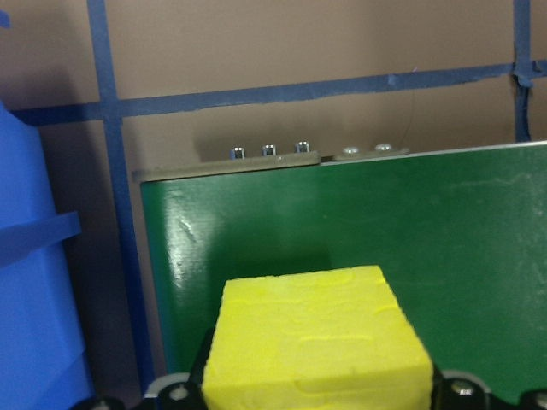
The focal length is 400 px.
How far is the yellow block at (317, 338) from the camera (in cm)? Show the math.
Physical size: about 6.4 cm
Endpoints: (214, 338), (417, 338)
Apparent size = 417 - 214 = 203 px
Distance = focal length * physical size / apparent size = 400 * 6.4 / 203 = 12.6 cm
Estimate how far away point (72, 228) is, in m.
0.24
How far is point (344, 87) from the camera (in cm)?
23.8
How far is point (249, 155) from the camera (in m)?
0.24
